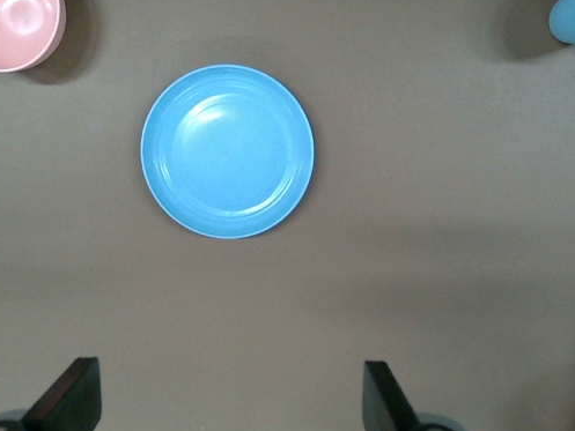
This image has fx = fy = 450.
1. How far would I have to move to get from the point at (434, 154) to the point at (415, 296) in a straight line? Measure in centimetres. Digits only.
17.7
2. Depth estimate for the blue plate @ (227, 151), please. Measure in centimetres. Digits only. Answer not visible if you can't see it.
52.6
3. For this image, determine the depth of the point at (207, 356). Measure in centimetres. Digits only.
57.6
